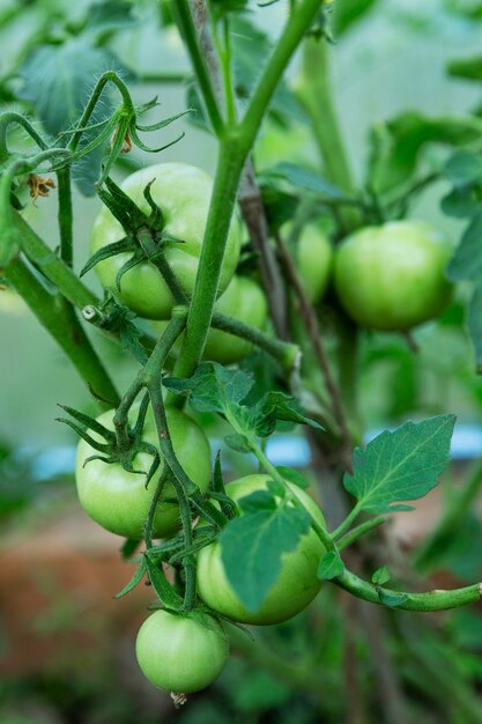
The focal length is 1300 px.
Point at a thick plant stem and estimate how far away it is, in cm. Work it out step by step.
Location: (212, 258)
Edge pixels: (186, 376), (235, 142)
Span in pixels = √((235 - 186)² + (376 - 142)²) = 239 px
True span ≈ 9.1 cm
Distance = focal length · true span / span in pixels = 1300 · 9.1 / 239 = 49.5 cm
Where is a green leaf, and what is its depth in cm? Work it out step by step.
Location: (260, 548)
Edge pixels: (236, 593), (282, 505)
Span in pixels = √((282 - 236)² + (593 - 505)²) = 99 px
True span ≈ 3.5 cm
Distance = focal length · true span / span in pixels = 1300 · 3.5 / 99 = 46.0 cm
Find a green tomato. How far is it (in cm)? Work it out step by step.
Location: (179, 223)
Edge pixels: (134, 310), (193, 167)
Span in pixels = √((193 - 134)² + (310 - 167)²) = 155 px
True span ≈ 6.5 cm
Distance = focal length · true span / span in pixels = 1300 · 6.5 / 155 = 54.5 cm
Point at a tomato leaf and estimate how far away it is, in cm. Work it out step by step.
Location: (231, 398)
Edge pixels: (165, 377), (321, 428)
Span in pixels = √((321 - 165)² + (428 - 377)²) = 164 px
True span ≈ 6.5 cm
Distance = focal length · true span / span in pixels = 1300 · 6.5 / 164 = 51.5 cm
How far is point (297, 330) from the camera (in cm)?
75.1
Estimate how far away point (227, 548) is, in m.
0.451
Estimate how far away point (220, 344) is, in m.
0.621
